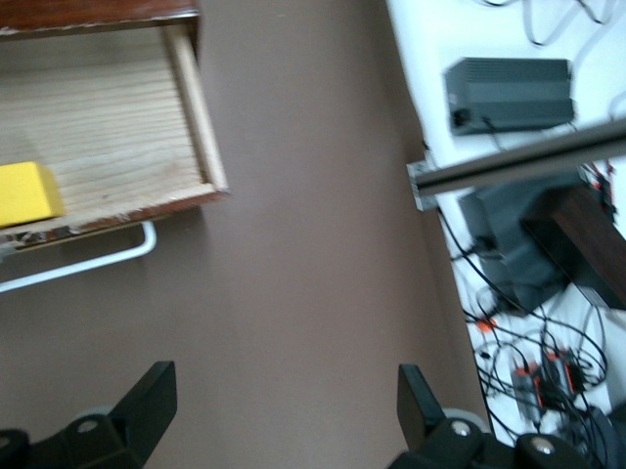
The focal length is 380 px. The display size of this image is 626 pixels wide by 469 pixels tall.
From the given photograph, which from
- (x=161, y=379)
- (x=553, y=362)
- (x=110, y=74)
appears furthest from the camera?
(x=553, y=362)

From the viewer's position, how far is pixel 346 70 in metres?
0.620

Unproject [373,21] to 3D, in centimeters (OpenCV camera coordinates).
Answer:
(9.8, -36.7, 64.0)

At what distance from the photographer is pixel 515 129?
645 millimetres

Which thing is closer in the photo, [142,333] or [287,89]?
[142,333]

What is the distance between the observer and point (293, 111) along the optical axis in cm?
58.7

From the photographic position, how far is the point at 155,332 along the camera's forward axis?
0.513 meters

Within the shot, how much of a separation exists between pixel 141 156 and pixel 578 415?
2.767 feet

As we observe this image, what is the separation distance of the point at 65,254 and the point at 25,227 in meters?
0.154

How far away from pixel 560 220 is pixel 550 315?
8.46 inches

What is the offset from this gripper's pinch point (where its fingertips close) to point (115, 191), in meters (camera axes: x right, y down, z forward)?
(-0.199, -0.106, 0.231)

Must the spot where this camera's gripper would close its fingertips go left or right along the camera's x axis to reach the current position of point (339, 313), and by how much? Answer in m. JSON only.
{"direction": "right", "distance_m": 0.050}

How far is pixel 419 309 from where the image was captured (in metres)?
0.653

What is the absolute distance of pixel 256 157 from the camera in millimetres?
566

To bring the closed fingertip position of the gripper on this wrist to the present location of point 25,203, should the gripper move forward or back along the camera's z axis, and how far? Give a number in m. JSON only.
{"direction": "forward", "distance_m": 0.158}

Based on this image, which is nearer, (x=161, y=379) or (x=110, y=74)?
(x=161, y=379)

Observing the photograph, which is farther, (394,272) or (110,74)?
(394,272)

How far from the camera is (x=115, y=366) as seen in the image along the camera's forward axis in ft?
1.624

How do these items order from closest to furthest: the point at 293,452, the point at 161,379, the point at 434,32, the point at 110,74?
the point at 161,379
the point at 110,74
the point at 293,452
the point at 434,32

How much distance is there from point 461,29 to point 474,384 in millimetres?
635

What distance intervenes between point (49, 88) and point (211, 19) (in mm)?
270

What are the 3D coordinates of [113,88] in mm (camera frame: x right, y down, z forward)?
(-210, -154, 392)

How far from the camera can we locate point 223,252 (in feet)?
1.792

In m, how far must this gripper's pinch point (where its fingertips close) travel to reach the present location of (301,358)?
0.436

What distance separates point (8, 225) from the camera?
32.5cm

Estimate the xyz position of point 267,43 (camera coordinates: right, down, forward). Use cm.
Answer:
(-7.3, -29.5, 57.6)

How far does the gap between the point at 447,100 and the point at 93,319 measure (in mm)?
631
